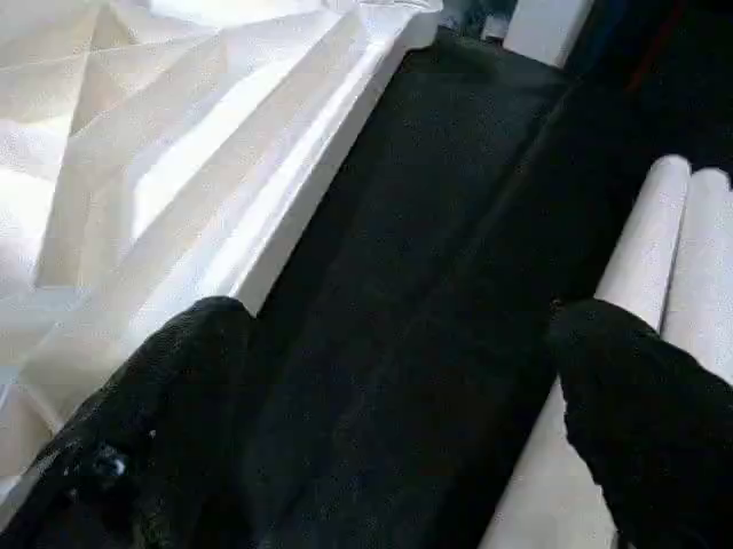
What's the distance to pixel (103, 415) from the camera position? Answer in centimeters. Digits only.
6.1
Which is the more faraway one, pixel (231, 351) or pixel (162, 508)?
pixel (231, 351)
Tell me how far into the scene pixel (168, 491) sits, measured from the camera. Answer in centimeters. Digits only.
6.5
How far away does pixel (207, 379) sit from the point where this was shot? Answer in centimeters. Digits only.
7.7
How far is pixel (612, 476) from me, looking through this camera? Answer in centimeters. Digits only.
7.5
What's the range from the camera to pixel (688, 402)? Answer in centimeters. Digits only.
6.3
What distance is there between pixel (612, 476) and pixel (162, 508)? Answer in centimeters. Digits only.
7.1
